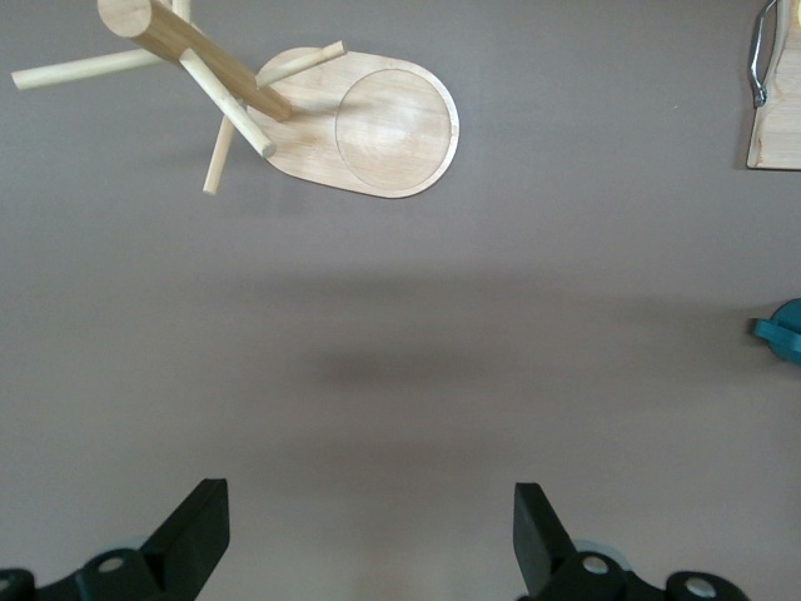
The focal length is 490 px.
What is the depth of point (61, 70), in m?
0.261
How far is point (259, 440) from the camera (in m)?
0.586
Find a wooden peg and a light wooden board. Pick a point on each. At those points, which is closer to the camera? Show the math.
Wooden peg: at (148, 24), depth ≈ 22.1 cm
Light wooden board: at (371, 128), depth ≈ 49.9 cm
Compare the depths: 22.1 < 49.9
Closer: wooden peg
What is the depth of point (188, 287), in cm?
54.1
